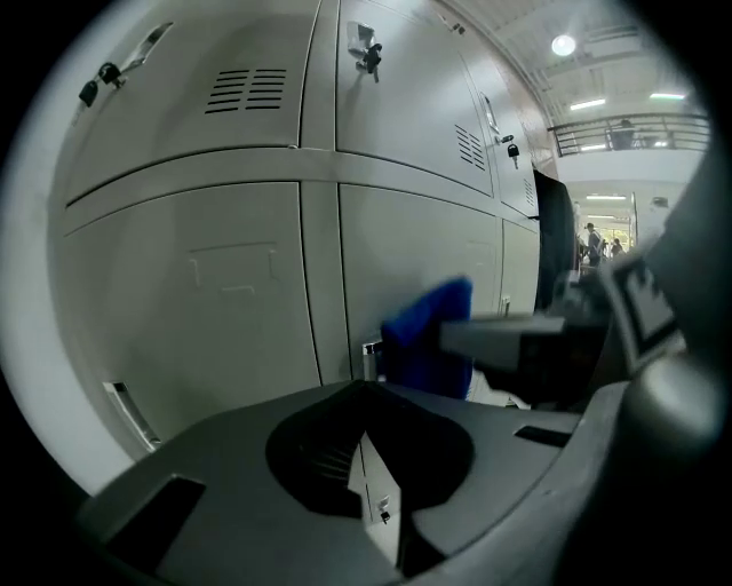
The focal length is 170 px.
<question>Say whether pixel (454, 266) sits closer to the lens than pixel (506, 354) does. Return a boolean.</question>
<answer>false</answer>
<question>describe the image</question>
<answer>A fisheye wrist view shows a gripper holding something blue and cloth-like in front of light metal lockers, with a bright indoor hall in the background.</answer>
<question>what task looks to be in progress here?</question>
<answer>It looks like a locker front is being wiped with a cloth.</answer>
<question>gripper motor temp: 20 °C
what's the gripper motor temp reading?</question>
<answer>The gripper motor reads 20 °C.</answer>
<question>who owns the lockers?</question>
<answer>Can't tell from the photo.</answer>
